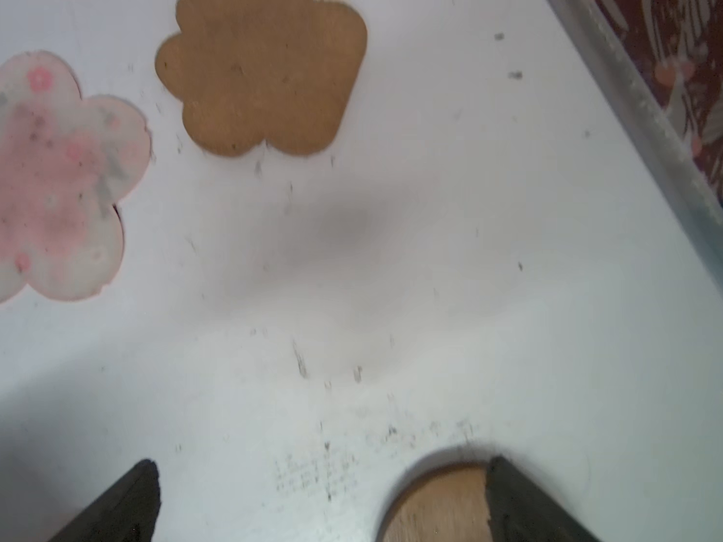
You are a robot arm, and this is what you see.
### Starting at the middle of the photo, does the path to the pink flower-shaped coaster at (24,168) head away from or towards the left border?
towards

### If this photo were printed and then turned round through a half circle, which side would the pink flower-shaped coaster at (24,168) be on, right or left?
right

